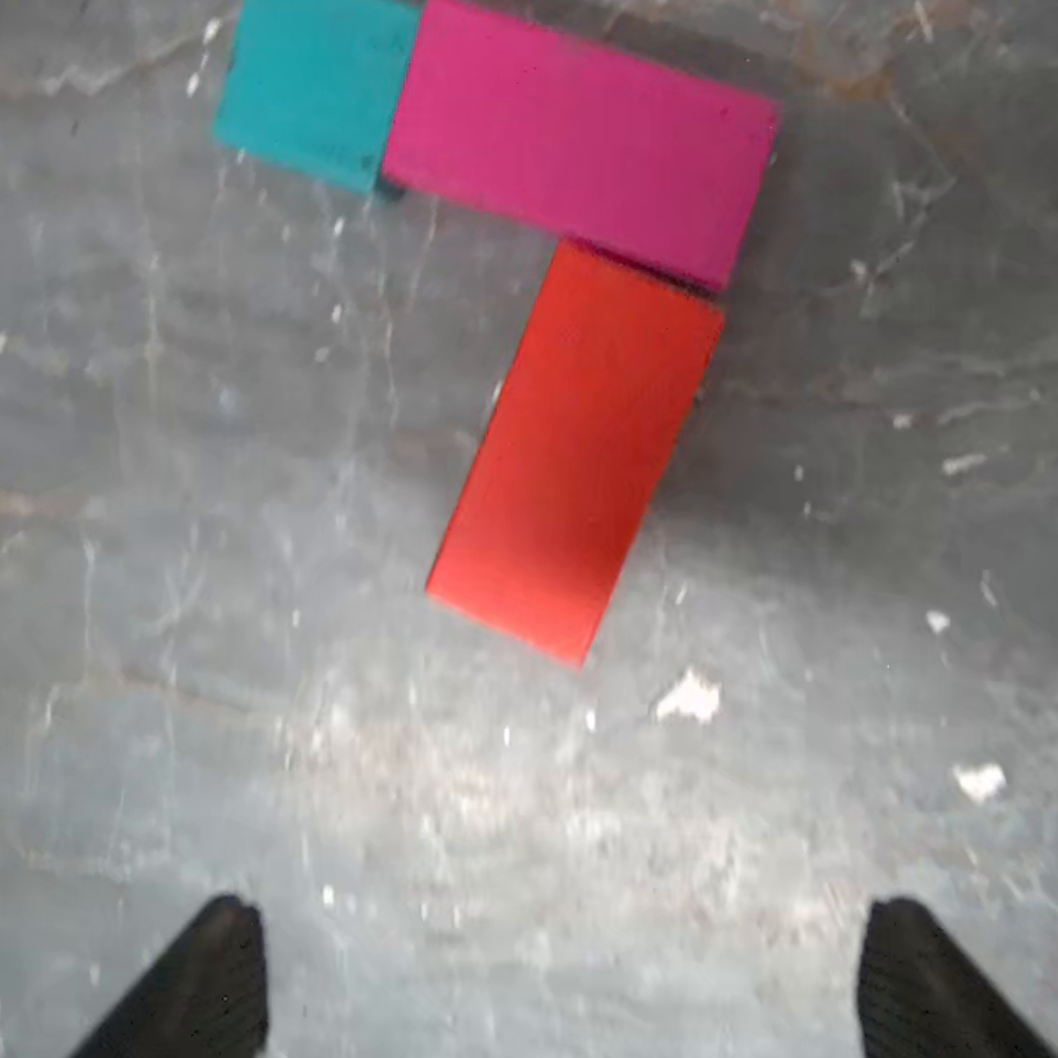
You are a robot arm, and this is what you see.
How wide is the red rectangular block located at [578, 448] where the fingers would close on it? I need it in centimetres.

2.9

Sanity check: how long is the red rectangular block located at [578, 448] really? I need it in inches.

2.4

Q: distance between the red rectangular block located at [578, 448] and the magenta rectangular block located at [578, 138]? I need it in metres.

0.047

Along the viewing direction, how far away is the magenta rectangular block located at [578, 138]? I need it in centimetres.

15.2

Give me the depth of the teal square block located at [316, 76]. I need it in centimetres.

15.7

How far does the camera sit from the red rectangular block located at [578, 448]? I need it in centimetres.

15.4

